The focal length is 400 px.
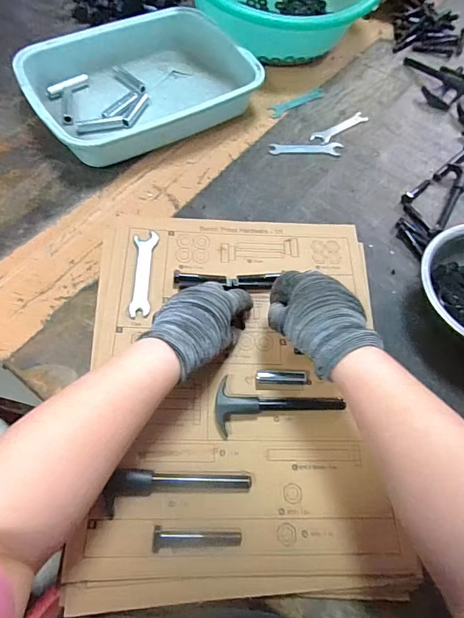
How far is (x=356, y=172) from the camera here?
1.958 feet

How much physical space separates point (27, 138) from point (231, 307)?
440 mm

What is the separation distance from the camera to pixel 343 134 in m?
0.628

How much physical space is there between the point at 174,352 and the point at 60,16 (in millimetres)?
779

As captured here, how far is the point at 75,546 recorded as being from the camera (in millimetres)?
337

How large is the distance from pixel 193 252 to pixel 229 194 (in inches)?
4.86

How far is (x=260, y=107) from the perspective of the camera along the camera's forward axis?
64.7 cm

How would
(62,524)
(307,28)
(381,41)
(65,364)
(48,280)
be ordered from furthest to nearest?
(381,41) > (307,28) > (48,280) > (65,364) > (62,524)

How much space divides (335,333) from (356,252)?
0.208 m

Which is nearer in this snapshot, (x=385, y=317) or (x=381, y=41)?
(x=385, y=317)

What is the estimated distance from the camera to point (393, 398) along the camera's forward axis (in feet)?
0.950

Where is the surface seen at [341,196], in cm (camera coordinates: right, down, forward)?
(15.8, -16.3, 57.4)

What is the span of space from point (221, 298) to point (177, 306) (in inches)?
1.64

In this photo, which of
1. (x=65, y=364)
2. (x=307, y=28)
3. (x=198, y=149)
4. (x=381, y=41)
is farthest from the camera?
(x=381, y=41)

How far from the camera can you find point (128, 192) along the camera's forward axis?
54.1 centimetres

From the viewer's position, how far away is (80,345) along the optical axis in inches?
17.21

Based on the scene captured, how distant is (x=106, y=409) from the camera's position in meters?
0.287

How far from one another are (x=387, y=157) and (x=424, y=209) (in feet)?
0.362

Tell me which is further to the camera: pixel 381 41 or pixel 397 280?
pixel 381 41

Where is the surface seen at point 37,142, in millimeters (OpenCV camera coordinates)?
(-282, -242, 579)

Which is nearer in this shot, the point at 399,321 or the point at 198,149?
the point at 399,321

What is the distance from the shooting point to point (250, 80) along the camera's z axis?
0.594m

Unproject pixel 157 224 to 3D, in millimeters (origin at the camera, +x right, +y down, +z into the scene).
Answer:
(-94, -106, 500)
